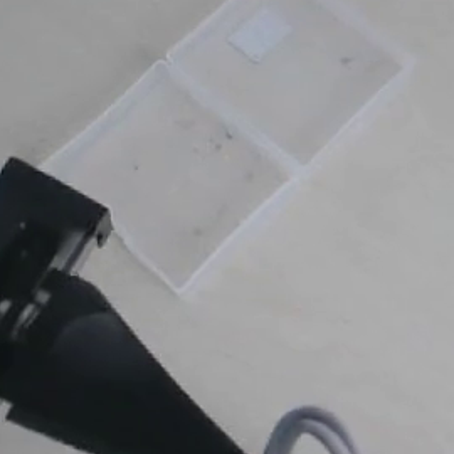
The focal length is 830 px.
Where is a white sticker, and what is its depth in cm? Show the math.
Pixel: (261, 34)
Opposite edges: (242, 51), (278, 16)
Size in pixels = sqrt((278 - 242)**2 + (51 - 16)**2) = 50 px
Actual size ~ 3.3 cm
Distance = focal length * actual size / size in pixels = 830 * 3.3 / 50 = 54.8 cm
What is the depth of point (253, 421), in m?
0.437
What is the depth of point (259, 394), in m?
0.441
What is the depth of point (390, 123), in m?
0.492
